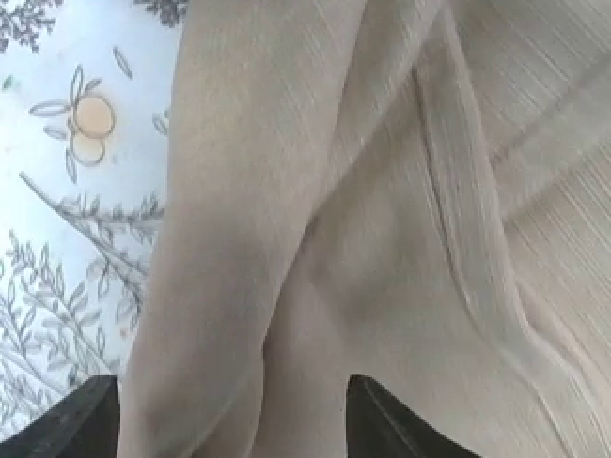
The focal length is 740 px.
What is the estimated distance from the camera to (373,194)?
0.16m

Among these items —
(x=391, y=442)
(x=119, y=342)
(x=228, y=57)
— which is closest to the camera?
(x=391, y=442)

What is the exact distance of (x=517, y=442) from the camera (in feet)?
0.54

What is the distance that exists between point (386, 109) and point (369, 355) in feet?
0.18

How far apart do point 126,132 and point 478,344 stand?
91 mm

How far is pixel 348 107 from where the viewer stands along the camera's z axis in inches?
5.81

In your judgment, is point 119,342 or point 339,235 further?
point 119,342

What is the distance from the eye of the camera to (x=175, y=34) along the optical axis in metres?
0.16

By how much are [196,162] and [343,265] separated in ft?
0.13

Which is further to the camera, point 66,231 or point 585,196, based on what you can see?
point 66,231

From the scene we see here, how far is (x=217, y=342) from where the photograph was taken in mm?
155

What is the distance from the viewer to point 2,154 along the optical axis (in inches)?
6.91

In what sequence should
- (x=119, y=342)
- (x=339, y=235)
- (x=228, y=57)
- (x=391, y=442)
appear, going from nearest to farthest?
(x=391, y=442)
(x=228, y=57)
(x=339, y=235)
(x=119, y=342)

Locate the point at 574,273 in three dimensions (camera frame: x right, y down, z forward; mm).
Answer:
(55, 9, 156)

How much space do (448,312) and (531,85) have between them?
1.92 inches

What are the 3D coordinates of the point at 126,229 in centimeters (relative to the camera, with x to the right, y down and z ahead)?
(-4.3, 0.0, 17.4)

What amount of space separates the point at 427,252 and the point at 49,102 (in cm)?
9.2

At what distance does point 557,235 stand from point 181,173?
7.7 cm

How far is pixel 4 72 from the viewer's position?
0.17 m

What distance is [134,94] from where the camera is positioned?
16.5 centimetres

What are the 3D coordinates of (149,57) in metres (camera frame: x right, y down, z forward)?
(-0.034, -0.037, 0.162)

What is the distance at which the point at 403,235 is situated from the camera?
0.16 m

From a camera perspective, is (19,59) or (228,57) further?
(19,59)
